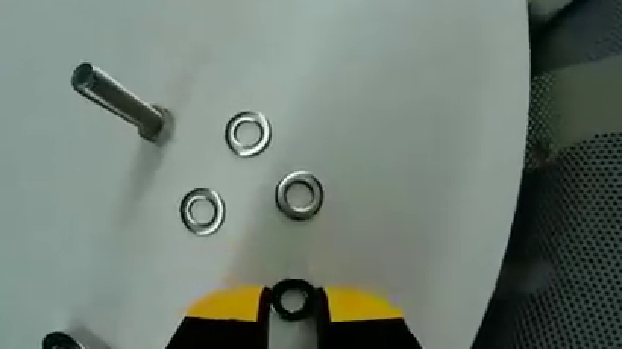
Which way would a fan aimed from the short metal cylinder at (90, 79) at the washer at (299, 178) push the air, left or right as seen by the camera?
right
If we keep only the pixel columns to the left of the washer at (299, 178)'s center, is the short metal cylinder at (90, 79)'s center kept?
yes
